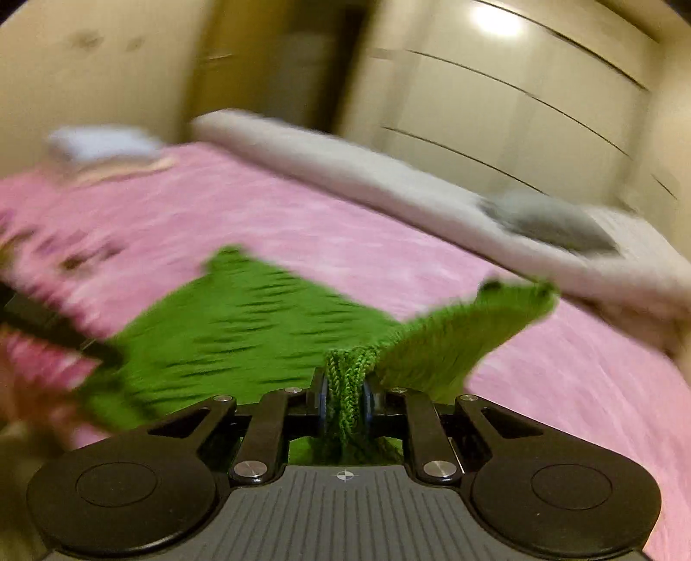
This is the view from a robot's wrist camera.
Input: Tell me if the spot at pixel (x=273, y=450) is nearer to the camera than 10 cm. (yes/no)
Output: Yes
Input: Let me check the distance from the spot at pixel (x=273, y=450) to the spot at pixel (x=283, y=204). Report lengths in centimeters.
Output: 72.4 cm
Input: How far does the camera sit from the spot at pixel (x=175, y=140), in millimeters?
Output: 1722 mm
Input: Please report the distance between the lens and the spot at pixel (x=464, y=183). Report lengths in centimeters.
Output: 201.4 cm
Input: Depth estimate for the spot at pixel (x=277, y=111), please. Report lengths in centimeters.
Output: 291.6 cm
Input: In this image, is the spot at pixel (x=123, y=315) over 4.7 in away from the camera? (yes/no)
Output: Yes
